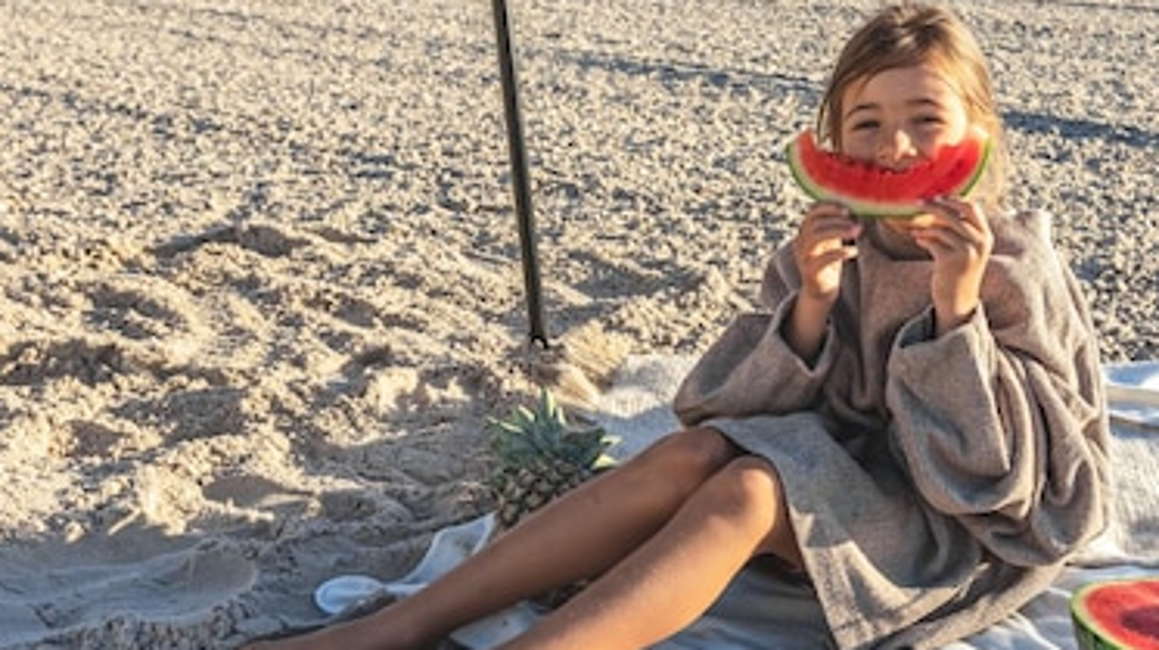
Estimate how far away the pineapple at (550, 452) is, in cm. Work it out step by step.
Edge pixels: (492, 513), (614, 439)
True size ≈ 30.7 cm
Size in the image = √((614 − 492)² + (513 − 439)²) = 143 px
Focal length ≈ 1720 px
Distance = focal length × true size ÷ size in the image = 1720 × 30.7 ÷ 143 = 369.3 cm
